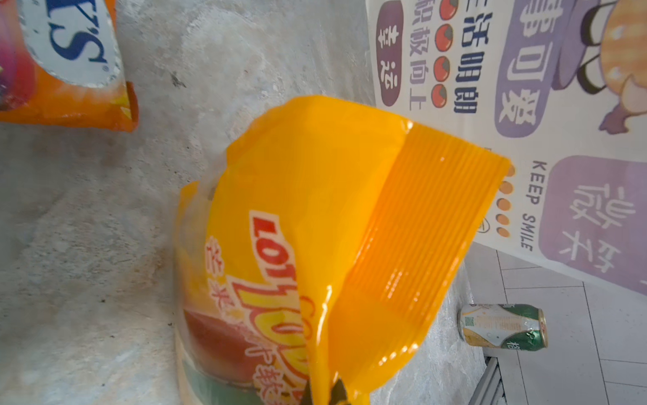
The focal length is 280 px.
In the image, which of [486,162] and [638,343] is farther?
[638,343]

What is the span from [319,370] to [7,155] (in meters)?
0.171

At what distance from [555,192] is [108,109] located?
254 mm

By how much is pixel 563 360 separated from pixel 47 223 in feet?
2.517

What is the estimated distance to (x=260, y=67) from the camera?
0.263 m

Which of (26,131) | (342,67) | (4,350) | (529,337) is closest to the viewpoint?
(4,350)

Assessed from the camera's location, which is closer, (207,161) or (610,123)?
(610,123)

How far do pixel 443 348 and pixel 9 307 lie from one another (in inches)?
18.64

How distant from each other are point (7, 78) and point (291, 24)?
246 mm

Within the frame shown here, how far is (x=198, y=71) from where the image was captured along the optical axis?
0.216 metres

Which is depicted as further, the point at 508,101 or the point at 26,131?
the point at 508,101

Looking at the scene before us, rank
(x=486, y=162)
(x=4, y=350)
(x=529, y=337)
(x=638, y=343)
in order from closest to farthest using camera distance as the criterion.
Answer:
(x=486, y=162), (x=4, y=350), (x=529, y=337), (x=638, y=343)

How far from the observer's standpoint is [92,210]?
0.491 ft

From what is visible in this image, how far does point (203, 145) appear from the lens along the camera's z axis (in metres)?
0.205

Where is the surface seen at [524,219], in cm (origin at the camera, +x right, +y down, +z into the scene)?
(13.5, 1.2, 19.2)

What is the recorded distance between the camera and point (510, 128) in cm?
18.8

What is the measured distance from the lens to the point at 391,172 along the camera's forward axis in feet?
0.257

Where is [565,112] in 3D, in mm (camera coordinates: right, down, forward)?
(135, -46, 164)

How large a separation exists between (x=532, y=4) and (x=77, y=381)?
30.0cm

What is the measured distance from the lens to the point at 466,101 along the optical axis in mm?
207

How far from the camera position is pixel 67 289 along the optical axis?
0.134 meters

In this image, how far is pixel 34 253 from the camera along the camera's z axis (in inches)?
5.08

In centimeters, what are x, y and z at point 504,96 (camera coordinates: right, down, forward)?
(11.5, -6.2, 18.7)
